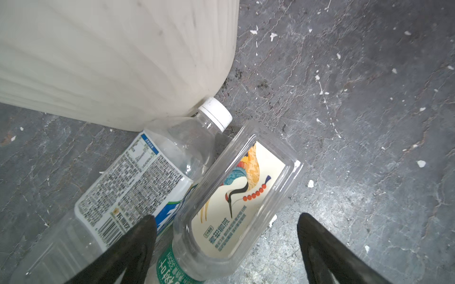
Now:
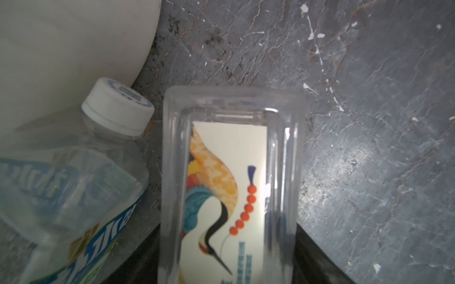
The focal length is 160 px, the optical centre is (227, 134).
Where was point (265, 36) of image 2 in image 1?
[294, 88]
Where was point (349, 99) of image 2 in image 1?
[344, 131]
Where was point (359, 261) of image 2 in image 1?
[355, 242]
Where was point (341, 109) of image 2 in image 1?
[339, 137]
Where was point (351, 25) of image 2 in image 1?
[344, 90]
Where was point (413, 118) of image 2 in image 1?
[382, 147]
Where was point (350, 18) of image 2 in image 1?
[343, 86]
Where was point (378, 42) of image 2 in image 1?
[359, 101]
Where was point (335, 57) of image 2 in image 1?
[335, 106]
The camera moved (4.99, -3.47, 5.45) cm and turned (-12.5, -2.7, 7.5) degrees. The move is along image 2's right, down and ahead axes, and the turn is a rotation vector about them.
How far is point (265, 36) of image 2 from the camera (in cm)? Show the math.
Same point in image 1: (294, 88)
Lens distortion: small, but non-square pixels can throw off triangulation
Estimated depth ≈ 11.0 cm
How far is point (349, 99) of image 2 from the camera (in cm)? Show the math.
Same point in image 1: (344, 131)
Lens distortion: small
With the camera's turn undone = (344, 131) rotated by (12.5, 2.7, -7.5) degrees = (357, 77)
Disparity in y = 77 − 99 = -22 px
Pixels from centre = 77 − 134 = -57 px
Depth = (focal length × move down − pixels from centre × move ahead) ÷ disparity = (160 × (-3.47) − (-57) × 5.45) ÷ (-22) = (-555.2 − (-310.65)) ÷ (-22) = -244.55 ÷ (-22) = 11.1 cm
